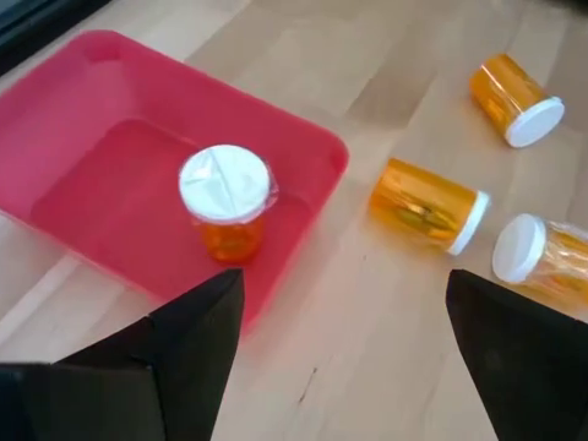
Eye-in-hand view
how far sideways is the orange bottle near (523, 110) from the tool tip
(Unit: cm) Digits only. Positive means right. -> +15.3
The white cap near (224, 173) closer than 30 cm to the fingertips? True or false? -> true
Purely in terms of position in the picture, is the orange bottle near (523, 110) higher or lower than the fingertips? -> higher
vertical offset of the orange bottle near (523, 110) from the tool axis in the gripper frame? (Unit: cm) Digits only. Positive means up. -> +3.4
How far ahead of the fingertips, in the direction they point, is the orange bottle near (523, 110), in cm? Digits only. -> 21.6
